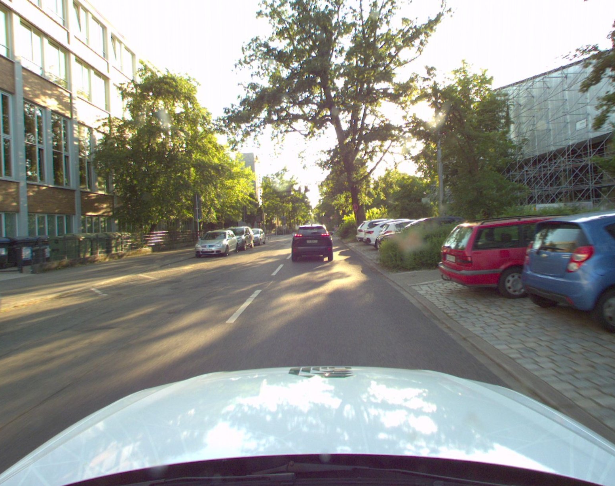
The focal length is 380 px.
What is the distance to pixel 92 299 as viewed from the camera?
9572 millimetres

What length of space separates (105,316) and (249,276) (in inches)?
193

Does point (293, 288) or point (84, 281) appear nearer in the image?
point (293, 288)

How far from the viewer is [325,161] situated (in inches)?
1197

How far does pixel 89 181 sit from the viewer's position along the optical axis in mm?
26624

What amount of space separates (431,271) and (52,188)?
2205cm

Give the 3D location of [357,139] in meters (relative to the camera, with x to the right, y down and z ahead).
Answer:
(3.66, -7.30, 27.11)

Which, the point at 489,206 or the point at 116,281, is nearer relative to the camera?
the point at 116,281

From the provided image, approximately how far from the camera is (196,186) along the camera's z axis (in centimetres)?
2396

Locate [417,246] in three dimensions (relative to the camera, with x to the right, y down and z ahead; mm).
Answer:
(3619, 107, 12553)

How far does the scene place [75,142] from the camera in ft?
80.6

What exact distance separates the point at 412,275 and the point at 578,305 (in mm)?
5801

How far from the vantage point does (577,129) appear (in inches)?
1158

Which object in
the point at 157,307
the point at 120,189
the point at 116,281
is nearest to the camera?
the point at 157,307

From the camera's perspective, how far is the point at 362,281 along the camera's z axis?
33.8 feet

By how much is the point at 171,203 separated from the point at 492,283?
20.8 metres

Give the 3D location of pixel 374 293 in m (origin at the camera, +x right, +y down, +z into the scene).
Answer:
(1.45, 1.07, 8.36)

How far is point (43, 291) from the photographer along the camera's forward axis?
11.0 meters

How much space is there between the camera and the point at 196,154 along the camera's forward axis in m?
25.9

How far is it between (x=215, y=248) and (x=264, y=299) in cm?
1342

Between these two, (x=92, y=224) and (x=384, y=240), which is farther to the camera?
(x=92, y=224)

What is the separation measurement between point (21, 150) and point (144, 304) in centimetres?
1754

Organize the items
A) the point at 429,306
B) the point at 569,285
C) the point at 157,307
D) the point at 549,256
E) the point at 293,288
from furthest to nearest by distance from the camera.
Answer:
the point at 293,288 > the point at 157,307 > the point at 429,306 > the point at 549,256 > the point at 569,285
